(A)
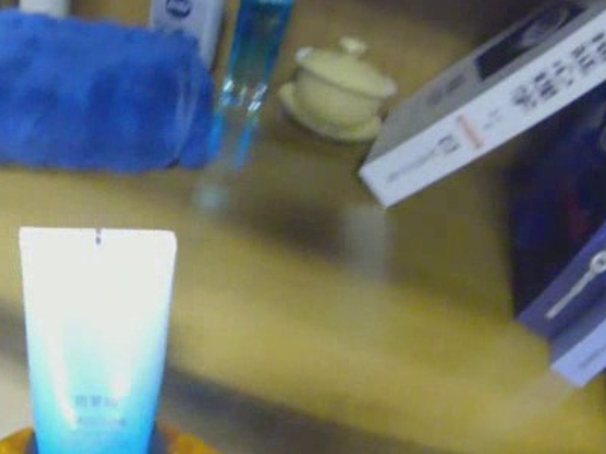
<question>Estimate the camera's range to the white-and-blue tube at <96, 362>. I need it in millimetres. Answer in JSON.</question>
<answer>{"answer_mm": 103}</answer>
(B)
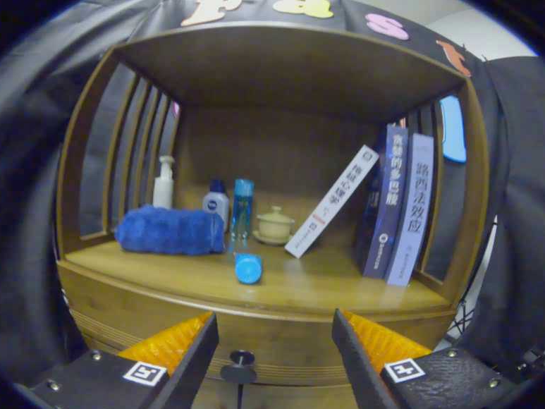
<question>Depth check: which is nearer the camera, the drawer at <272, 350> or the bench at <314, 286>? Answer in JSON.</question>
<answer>{"answer": "drawer"}</answer>
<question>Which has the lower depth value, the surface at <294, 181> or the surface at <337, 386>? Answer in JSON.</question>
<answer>{"answer": "surface at <337, 386>"}</answer>
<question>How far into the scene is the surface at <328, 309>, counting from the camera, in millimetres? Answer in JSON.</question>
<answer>{"answer_mm": 213}</answer>
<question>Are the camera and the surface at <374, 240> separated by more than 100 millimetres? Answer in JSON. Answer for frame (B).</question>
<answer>{"answer": true}</answer>
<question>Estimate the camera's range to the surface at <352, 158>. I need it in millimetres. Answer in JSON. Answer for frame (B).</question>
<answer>{"answer_mm": 559}</answer>
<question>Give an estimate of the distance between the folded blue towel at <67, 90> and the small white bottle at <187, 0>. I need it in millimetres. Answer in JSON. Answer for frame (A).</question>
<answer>{"answer_mm": 191}</answer>
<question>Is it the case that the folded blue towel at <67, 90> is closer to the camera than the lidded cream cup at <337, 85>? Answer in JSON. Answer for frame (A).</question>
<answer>{"answer": true}</answer>
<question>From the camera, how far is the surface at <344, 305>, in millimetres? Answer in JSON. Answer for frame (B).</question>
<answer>{"answer_mm": 221}</answer>
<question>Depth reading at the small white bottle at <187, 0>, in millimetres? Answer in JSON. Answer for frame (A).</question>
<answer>{"answer_mm": 369}</answer>
